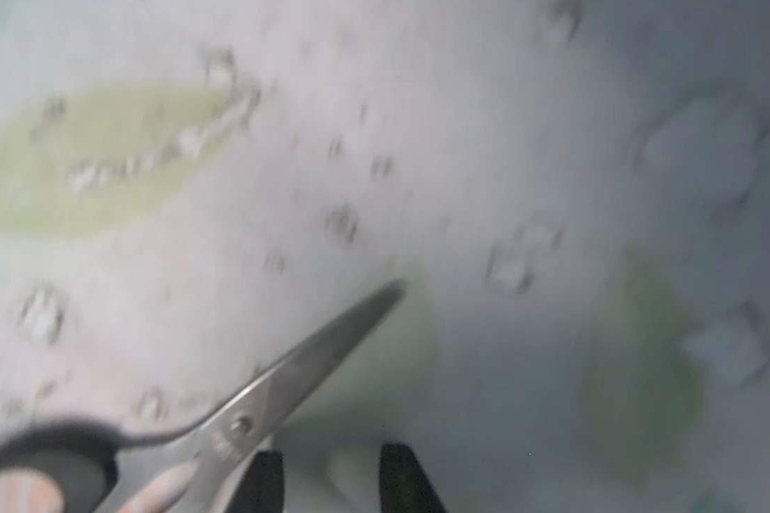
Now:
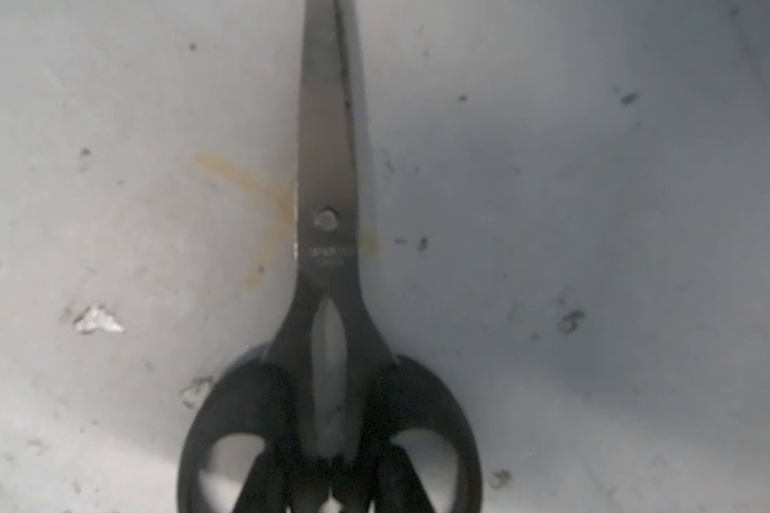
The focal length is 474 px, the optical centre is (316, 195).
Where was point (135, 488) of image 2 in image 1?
[432, 132]
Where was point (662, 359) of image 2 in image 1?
out of view
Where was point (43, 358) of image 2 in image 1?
out of view
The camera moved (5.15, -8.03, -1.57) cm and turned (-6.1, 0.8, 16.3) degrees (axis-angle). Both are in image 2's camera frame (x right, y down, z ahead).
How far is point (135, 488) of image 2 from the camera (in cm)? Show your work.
Same point in image 1: (432, 132)
Lens distortion: small, but non-square pixels can throw off triangulation
Depth ≈ 9.7 cm
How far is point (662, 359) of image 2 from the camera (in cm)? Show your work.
Same point in image 1: out of view, so can't triangulate
Depth ≈ 8.8 cm
